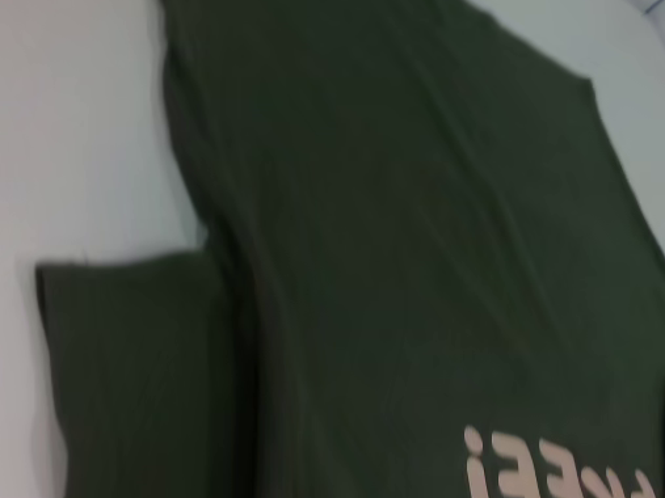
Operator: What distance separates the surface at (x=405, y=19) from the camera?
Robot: About 65.4cm
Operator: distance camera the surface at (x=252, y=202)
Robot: About 39.8cm
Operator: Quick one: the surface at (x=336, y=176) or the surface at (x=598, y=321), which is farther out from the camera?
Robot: The surface at (x=598, y=321)
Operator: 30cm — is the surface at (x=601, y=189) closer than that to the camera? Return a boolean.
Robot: False
